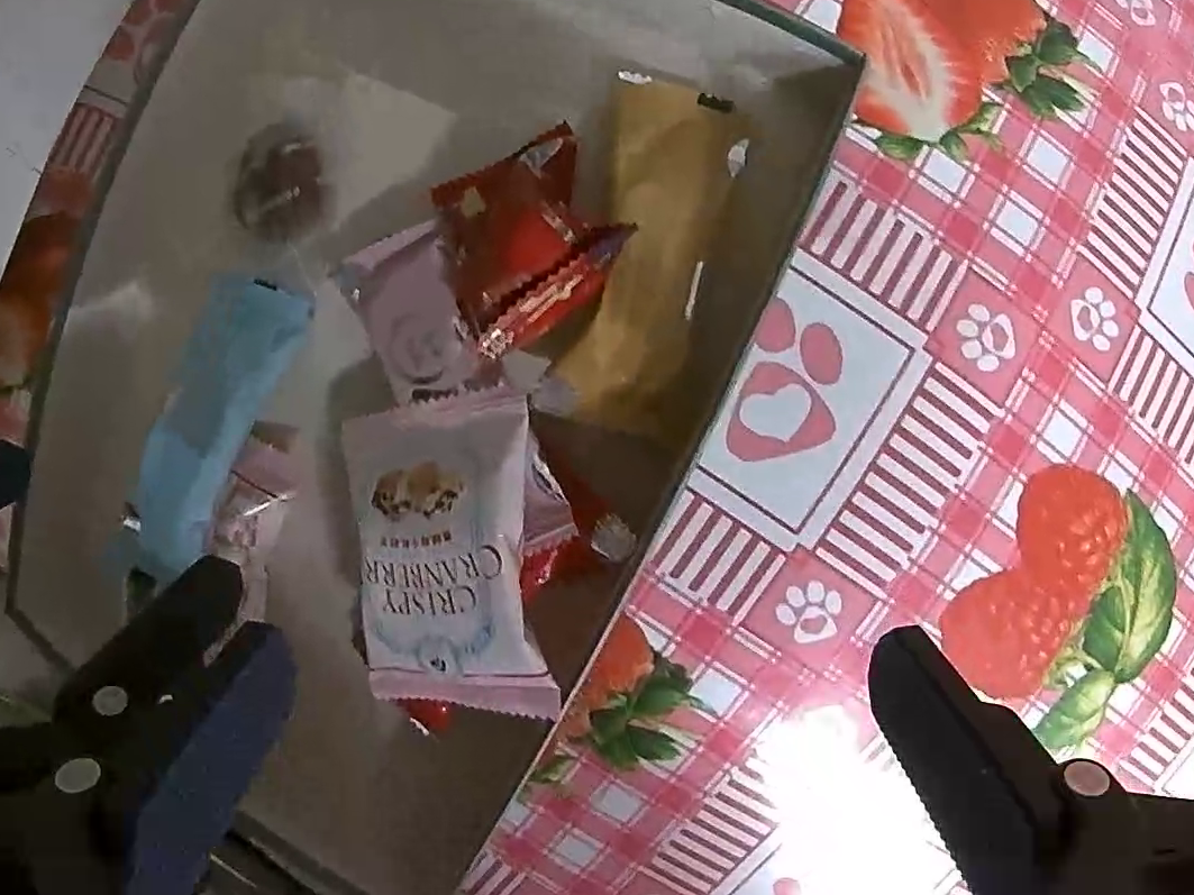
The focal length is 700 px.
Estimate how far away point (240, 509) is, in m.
0.19
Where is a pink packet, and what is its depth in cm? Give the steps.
Location: (433, 469)
Opposite edges: (431, 401), (466, 704)
Span in pixels = sqrt((466 - 431)^2 + (704 - 401)^2) = 305 px
Physical span: about 7.8 cm
Distance = focal length * physical span / span in pixels = 700 * 7.8 / 305 = 17.9 cm
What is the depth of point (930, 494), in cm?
17.7
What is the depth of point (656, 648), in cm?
19.4
